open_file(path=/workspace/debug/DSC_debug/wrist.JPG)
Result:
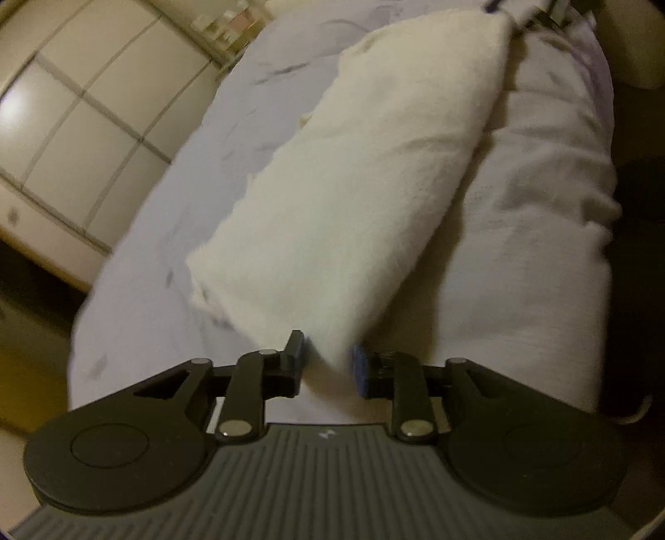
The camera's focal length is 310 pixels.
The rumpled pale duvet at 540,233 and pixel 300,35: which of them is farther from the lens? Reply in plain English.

Probably pixel 300,35.

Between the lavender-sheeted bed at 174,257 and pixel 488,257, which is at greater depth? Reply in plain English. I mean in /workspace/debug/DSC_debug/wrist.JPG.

That would be the lavender-sheeted bed at 174,257.

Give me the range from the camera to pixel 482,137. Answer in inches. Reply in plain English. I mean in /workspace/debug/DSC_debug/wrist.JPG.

Somewhere near 6.8 in.

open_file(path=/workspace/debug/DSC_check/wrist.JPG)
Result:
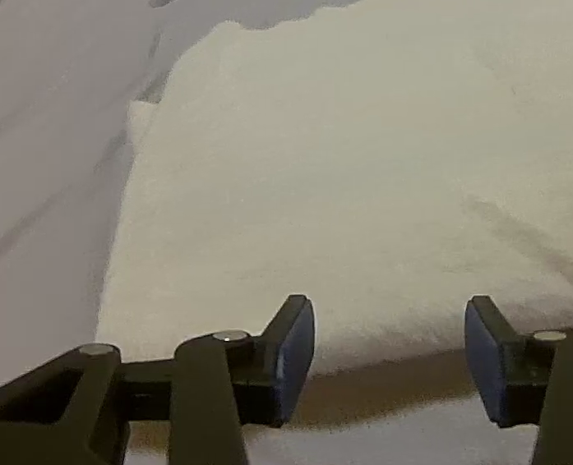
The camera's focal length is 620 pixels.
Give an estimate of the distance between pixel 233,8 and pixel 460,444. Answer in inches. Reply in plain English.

Around 14.7 in.

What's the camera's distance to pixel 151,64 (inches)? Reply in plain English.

Looks like 17.2 in.

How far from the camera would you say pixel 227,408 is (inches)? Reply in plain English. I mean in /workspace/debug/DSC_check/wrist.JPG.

The depth is 3.3 in.

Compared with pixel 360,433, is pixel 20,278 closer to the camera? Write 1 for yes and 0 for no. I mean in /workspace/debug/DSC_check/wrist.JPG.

0

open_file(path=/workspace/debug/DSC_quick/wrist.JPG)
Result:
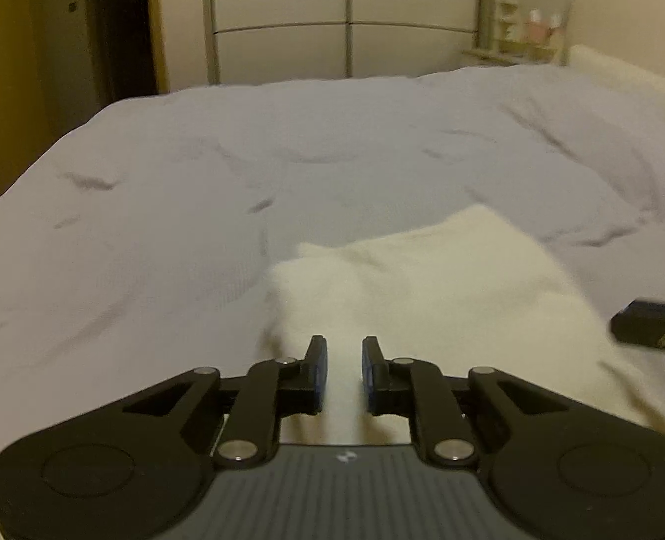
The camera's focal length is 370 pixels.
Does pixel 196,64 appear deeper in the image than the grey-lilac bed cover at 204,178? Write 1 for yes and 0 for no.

1

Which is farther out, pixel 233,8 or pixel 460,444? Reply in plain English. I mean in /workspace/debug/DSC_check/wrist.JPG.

That's pixel 233,8.

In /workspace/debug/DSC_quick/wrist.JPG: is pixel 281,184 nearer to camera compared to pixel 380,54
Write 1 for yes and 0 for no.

1

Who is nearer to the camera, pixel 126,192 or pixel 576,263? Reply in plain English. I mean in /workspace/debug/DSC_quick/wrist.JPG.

That would be pixel 576,263.

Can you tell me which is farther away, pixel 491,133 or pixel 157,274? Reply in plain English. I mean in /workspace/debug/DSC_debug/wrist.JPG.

The more distant is pixel 157,274.

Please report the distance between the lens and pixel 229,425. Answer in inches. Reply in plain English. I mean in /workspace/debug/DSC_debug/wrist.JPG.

2.5 in, roughly.

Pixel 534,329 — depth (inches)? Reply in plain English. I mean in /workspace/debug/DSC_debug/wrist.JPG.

I'd estimate 4.3 in.

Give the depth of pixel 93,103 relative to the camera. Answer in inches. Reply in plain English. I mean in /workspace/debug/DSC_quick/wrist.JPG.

Close to 94.8 in.

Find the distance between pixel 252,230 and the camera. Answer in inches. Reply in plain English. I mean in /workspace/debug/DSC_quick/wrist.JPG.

Around 15.1 in.

